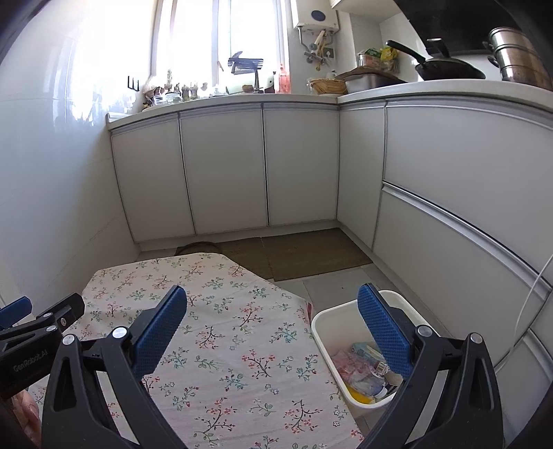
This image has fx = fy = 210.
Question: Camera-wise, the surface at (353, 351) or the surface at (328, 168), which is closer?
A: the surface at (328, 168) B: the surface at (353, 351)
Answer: B: the surface at (353, 351)

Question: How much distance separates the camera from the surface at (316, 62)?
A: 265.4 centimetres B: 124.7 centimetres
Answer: B: 124.7 centimetres

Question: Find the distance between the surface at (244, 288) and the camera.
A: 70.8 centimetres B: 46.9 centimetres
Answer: B: 46.9 centimetres

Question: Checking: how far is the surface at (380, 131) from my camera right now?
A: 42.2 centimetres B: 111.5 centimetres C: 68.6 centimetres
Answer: C: 68.6 centimetres

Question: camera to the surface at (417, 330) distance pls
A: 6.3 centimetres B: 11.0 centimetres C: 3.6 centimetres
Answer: A: 6.3 centimetres

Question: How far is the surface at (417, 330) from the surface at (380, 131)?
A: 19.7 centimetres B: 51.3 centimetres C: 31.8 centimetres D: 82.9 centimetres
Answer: D: 82.9 centimetres

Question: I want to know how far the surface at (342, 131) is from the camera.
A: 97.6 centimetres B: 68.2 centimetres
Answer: A: 97.6 centimetres

